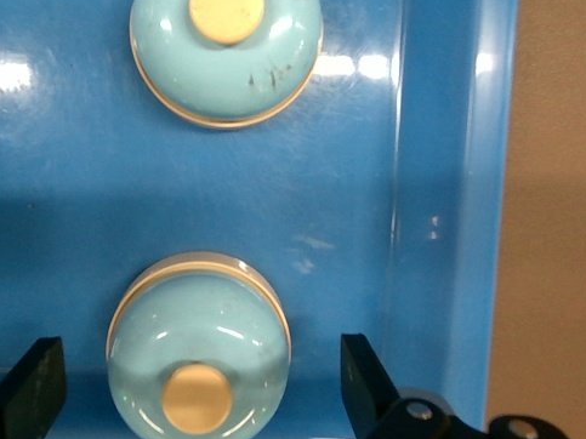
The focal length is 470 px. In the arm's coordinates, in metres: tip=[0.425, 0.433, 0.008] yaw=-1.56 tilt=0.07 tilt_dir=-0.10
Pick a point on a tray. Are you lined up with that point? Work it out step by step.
Tray: pixel (7, 204)
Going straight down, the gripper lands at: (202, 343)
Offset right in the image: about -0.069 m
Offset up in the image: about 0.049 m
Image right, in the arm's axes = (cos(yaw), sin(yaw)) = (cos(-1.56), sin(-1.56)) = (0.011, -1.000)
Image up, in the arm's axes = (-sin(yaw), cos(yaw)) = (1.000, 0.011)
Move = offset right * image right + offset up * image up = -0.069 * (0.011, -1.000) + 0.049 * (1.000, 0.011) = (0.048, 0.070) m
New position = tip + move = (0.425, 0.433) + (0.048, 0.070) = (0.473, 0.503) m
Length of the move = sqrt(0.048^2 + 0.070^2) = 0.085 m
Lined up (within 0.02 m)? 0.085 >= 0.02, so no
